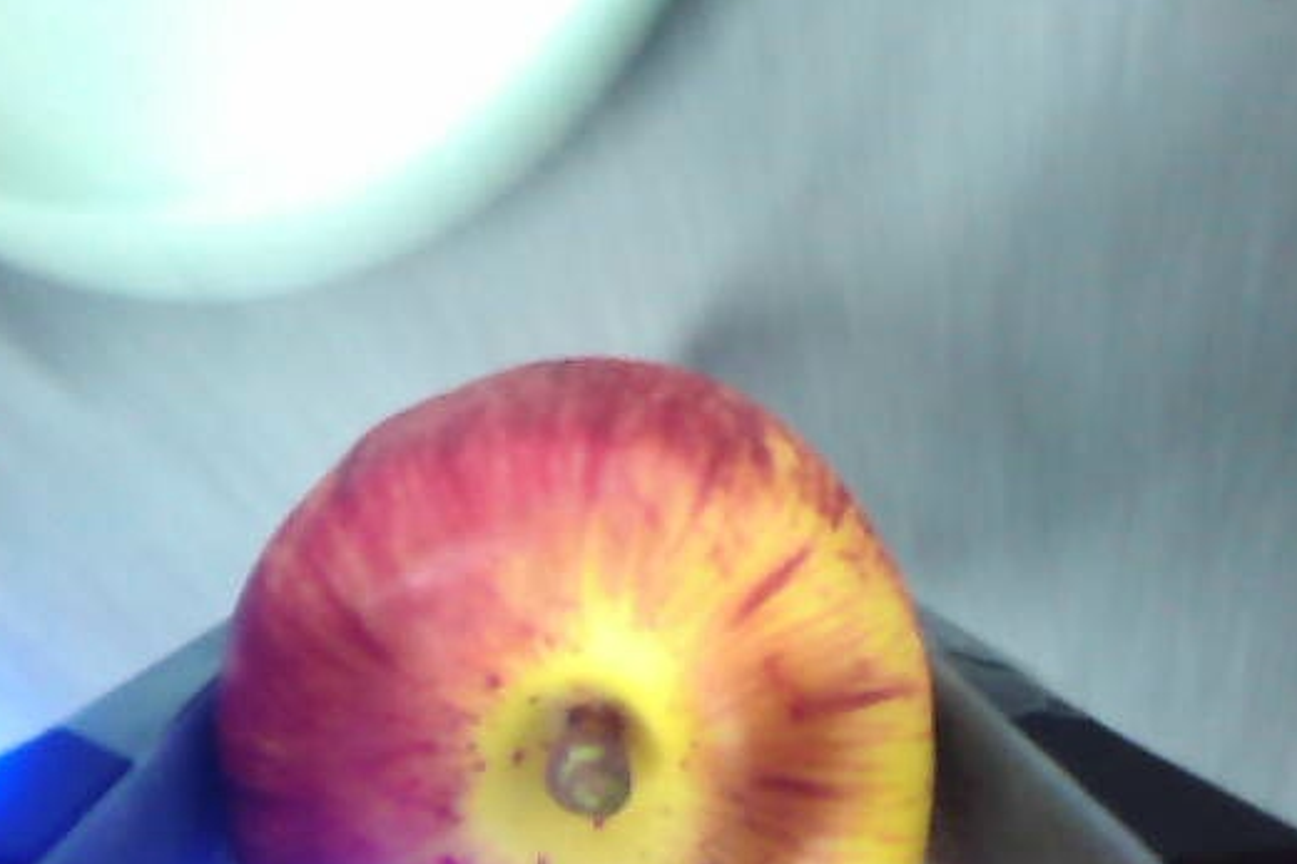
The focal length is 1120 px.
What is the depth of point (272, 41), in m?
0.206
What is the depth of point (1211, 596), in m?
0.190
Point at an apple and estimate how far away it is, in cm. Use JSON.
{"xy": [578, 651], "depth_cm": 9.4}
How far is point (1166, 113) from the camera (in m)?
0.188
